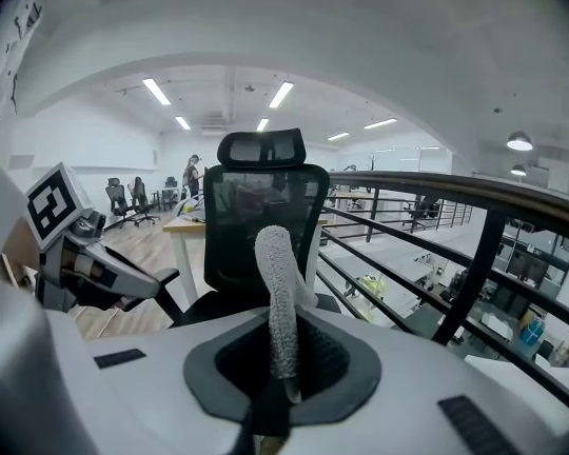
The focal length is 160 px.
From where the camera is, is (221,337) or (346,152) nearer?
(221,337)

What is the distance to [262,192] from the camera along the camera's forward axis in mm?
601

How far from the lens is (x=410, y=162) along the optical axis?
3.732 metres

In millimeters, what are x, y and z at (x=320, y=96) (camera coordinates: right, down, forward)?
(838, -3120, 3080)

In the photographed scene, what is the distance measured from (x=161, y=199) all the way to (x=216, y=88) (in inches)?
143.82

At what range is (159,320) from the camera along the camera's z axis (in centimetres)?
91.7

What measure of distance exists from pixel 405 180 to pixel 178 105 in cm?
543.9

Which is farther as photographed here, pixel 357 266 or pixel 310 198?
pixel 357 266

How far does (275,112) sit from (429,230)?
504.1cm

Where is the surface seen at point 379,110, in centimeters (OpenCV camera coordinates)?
(245.2, -307.4, 317.6)

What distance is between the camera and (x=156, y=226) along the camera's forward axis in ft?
9.968

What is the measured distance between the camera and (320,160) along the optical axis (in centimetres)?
533.3

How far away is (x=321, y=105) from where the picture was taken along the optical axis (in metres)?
3.492

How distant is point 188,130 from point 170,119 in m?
0.779

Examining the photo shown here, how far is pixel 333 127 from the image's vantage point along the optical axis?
4.600 m

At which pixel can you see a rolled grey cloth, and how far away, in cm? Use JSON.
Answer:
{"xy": [279, 295], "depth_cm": 9.4}

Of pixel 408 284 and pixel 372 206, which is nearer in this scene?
pixel 408 284

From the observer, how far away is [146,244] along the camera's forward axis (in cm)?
215.5
